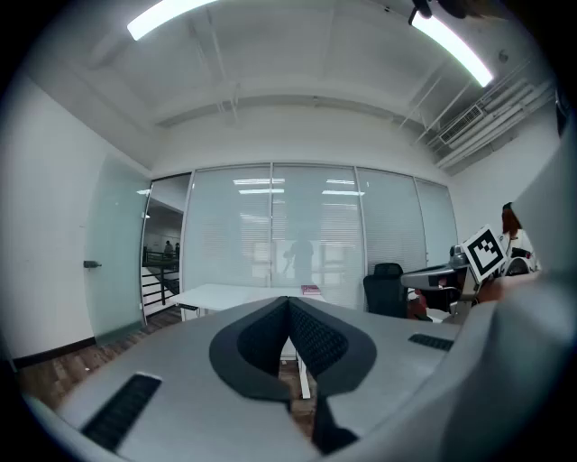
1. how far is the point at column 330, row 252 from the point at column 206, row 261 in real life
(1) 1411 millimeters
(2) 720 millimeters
1
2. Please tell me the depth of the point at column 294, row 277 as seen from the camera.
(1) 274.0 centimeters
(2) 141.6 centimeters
2
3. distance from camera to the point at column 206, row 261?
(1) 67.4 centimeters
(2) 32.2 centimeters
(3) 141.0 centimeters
3
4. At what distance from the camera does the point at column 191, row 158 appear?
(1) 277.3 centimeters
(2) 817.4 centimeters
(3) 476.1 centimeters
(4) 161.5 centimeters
4
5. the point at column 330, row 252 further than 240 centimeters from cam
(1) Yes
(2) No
2
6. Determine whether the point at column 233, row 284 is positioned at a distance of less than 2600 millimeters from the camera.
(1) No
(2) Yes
2
